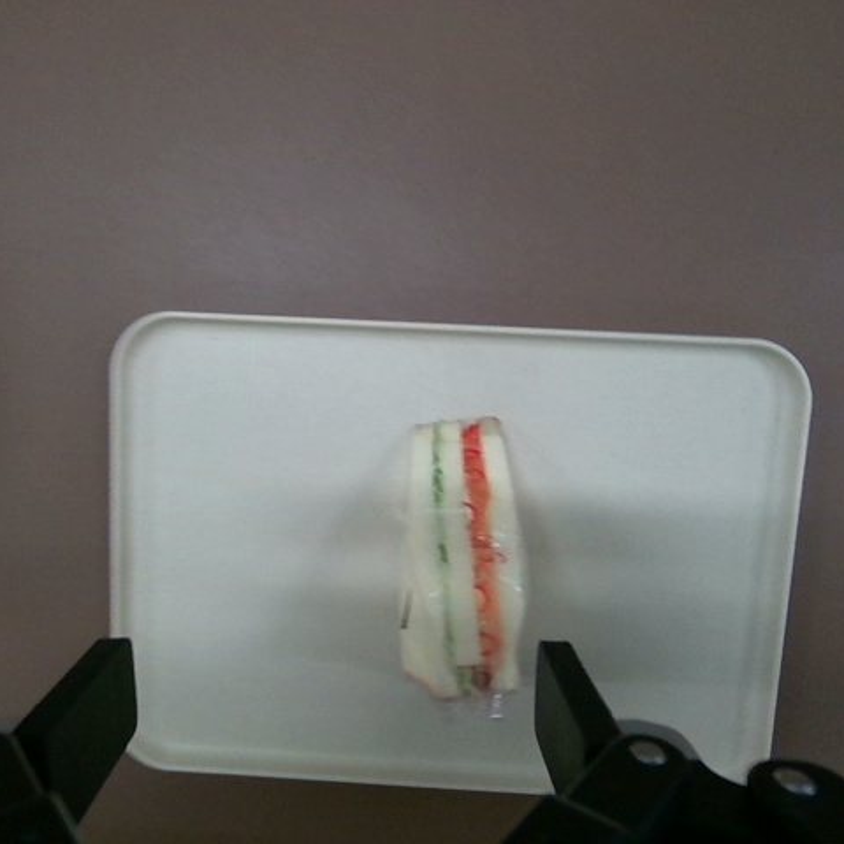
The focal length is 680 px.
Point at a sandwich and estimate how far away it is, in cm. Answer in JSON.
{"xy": [465, 554], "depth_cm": 32.0}
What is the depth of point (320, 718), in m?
0.400
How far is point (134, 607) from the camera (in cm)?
39.6
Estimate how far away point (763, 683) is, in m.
0.386
